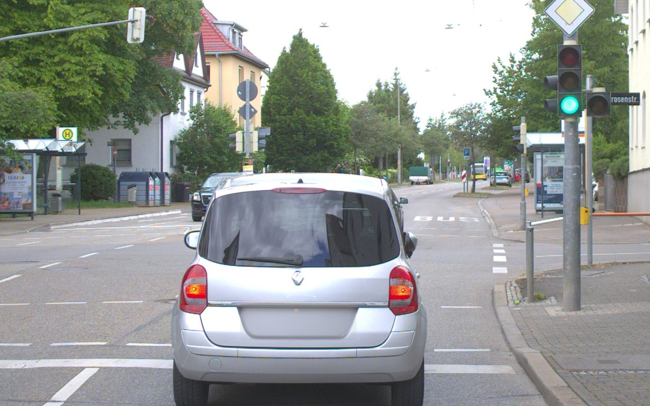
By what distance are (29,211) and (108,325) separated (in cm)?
3401

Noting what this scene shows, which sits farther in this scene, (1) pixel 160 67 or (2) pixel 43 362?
(1) pixel 160 67

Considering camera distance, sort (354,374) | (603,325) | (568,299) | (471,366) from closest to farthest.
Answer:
(354,374) < (471,366) < (603,325) < (568,299)

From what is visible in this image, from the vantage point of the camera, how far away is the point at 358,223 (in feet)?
27.2

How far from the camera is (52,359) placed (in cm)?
1157

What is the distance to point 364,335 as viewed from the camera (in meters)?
8.18

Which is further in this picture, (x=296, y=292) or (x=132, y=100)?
(x=132, y=100)

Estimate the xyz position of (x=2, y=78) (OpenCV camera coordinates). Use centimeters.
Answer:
(-1033, -397, 4361)

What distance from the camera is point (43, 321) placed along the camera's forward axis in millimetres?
14752

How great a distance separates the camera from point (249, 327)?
26.9 feet

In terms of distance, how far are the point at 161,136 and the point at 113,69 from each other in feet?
54.8

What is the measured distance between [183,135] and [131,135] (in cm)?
311

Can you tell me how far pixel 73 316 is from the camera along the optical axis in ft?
49.9

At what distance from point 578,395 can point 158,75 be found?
5551 centimetres

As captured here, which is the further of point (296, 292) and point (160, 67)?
point (160, 67)

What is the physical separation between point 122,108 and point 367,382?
53.7 metres

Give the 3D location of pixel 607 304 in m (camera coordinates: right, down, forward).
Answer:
(3.34, 1.19, 16.06)

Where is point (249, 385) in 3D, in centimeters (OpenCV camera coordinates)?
(-46, 109, 820)

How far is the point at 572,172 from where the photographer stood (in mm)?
47806

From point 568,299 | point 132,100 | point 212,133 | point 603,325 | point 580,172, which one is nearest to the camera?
point 603,325

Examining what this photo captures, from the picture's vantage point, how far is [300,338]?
27.4 feet

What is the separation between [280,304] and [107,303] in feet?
28.9

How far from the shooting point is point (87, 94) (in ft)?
181
